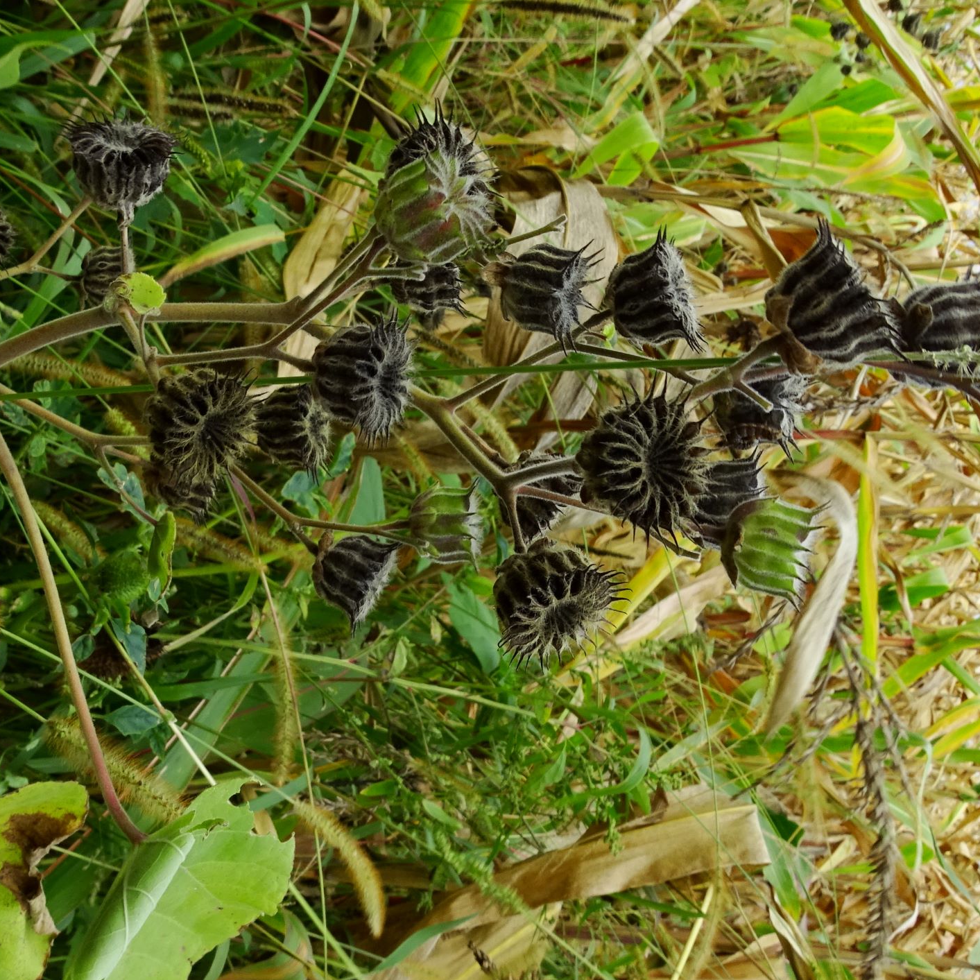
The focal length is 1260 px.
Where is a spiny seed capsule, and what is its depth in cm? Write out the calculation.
Pixel: (644, 465)
Endpoints: (627, 403), (666, 538)
Size in the image = √((666 - 627)² + (538 - 403)²) = 141 px
True size ≈ 2.3 cm
Depth = focal length × true size / size in the image = 1260 × 2.3 / 141 = 20.6 cm
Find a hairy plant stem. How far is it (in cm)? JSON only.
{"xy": [48, 594], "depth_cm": 22.8}
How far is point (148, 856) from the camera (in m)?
0.214
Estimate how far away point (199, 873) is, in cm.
21.1
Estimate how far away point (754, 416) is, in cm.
22.3
